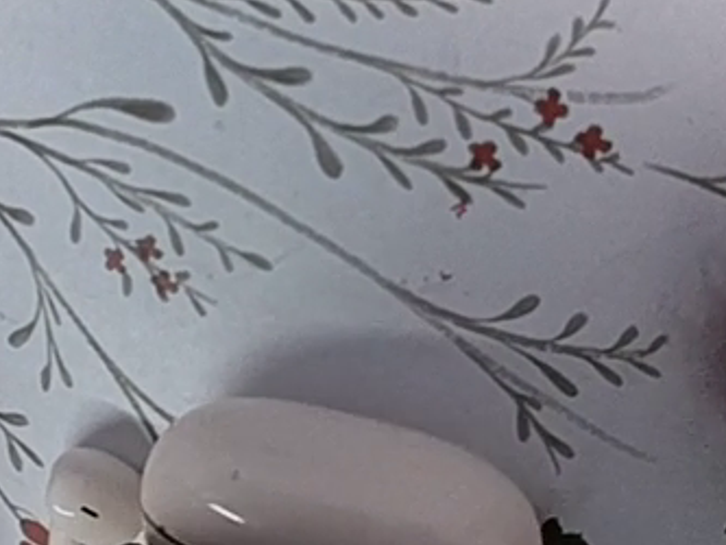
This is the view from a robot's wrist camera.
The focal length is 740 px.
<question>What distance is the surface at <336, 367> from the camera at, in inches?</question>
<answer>Looking through the camera, the surface at <336, 367> is about 3.9 inches away.</answer>
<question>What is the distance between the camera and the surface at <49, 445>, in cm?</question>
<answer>Looking through the camera, the surface at <49, 445> is about 11.8 centimeters away.</answer>
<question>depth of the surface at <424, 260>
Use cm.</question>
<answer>From the viewpoint of this photo, the surface at <424, 260> is 9.3 centimeters away.</answer>
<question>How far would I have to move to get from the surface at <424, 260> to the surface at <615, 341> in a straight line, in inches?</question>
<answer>As the crow flies, the surface at <424, 260> to the surface at <615, 341> is 1.0 inches.</answer>
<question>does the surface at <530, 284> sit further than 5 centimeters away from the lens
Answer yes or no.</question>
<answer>yes</answer>
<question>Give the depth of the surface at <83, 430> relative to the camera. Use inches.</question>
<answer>The camera sees the surface at <83, 430> at a depth of 4.5 inches.</answer>
